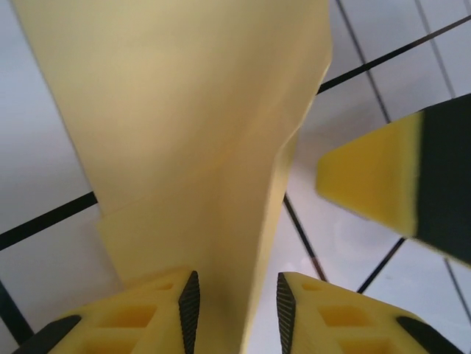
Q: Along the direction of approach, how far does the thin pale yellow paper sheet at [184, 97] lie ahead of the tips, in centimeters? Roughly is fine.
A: Approx. 5 centimeters
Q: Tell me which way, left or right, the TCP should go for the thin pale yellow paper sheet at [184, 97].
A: Left
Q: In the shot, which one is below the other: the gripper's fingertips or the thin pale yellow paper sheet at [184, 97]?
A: The gripper's fingertips
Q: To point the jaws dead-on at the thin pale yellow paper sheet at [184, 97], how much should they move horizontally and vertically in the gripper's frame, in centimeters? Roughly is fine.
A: Left: 2 centimeters, then up: 5 centimeters
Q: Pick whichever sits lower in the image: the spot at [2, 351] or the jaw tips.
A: The spot at [2, 351]
